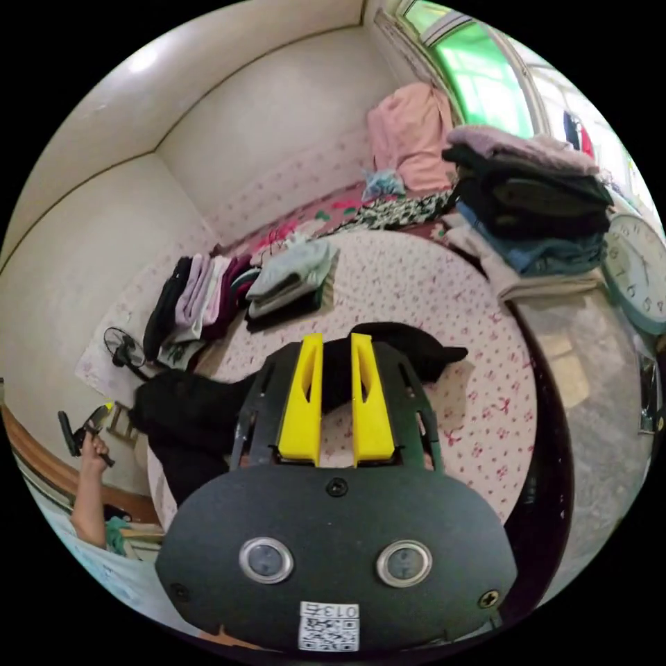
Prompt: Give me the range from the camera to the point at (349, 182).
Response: 1773 mm

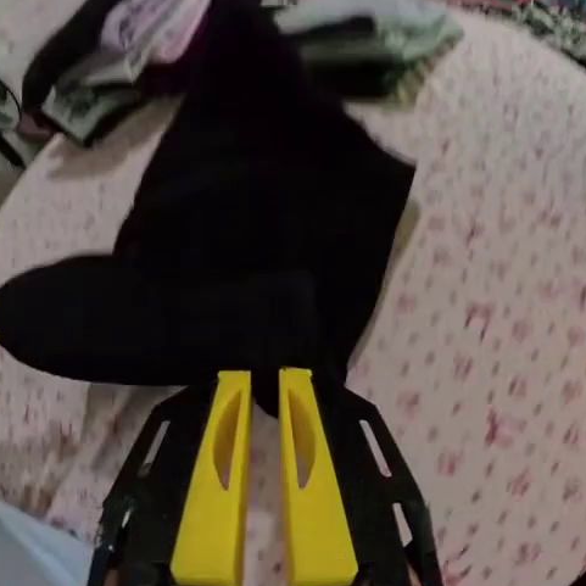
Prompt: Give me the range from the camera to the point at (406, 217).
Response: 323 mm

